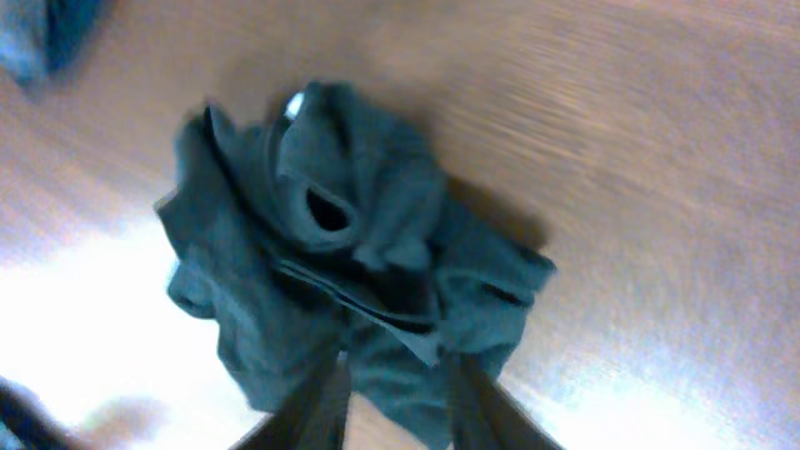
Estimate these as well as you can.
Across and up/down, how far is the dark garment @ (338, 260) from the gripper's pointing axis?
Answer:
32 millimeters to the left, 36 millimeters down
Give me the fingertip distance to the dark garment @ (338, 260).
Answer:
126 millimeters
